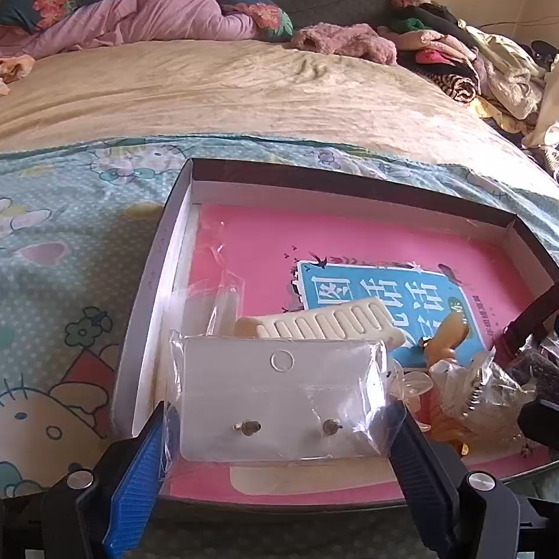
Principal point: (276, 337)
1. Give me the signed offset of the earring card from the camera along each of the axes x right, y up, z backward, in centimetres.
(0.0, -2.6, -10.9)
